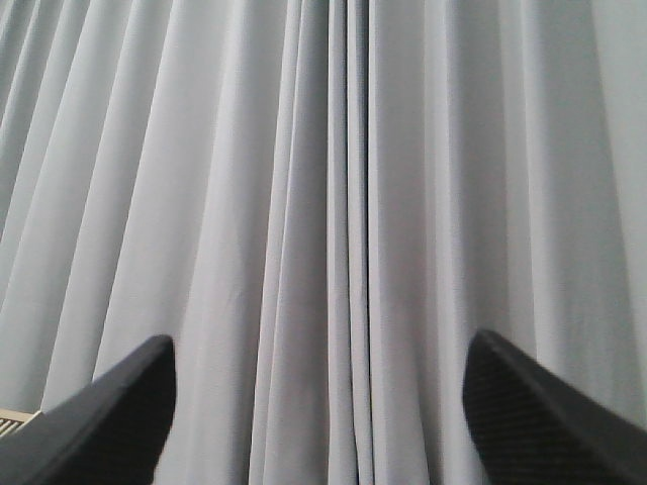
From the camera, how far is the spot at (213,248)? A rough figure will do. 31 inches
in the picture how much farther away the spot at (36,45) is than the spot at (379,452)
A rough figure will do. 21 inches
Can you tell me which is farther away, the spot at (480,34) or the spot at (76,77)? the spot at (76,77)
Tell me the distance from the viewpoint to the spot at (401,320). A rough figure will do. 25 inches
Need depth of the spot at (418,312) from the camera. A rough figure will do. 25 inches
